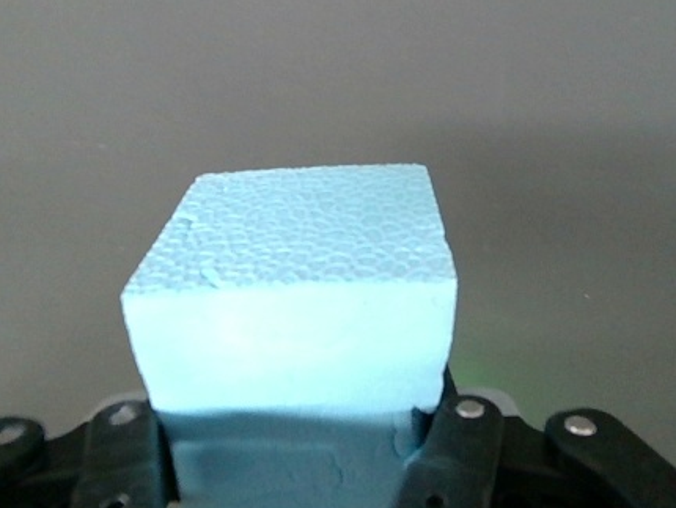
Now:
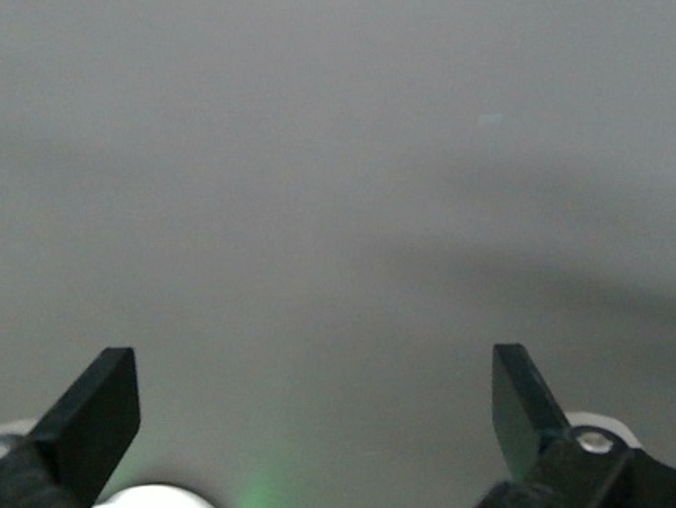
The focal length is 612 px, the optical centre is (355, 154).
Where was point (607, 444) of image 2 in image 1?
on the gripper
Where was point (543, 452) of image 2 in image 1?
on the gripper
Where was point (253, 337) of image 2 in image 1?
[451, 201]
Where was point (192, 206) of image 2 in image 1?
[368, 76]
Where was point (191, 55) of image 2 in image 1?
out of view
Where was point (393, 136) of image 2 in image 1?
out of view
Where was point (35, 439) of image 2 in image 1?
on the gripper
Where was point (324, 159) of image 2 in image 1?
out of view
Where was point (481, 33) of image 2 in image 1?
out of view
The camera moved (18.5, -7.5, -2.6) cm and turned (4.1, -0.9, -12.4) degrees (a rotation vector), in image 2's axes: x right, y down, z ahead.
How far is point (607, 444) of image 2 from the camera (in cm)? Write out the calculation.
Match in image 1: it moves with the camera, so can't triangulate
Depth by eye ~ 10.2 cm
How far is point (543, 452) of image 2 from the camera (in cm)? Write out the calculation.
Match in image 1: it moves with the camera, so can't triangulate
Depth by eye ~ 11.3 cm
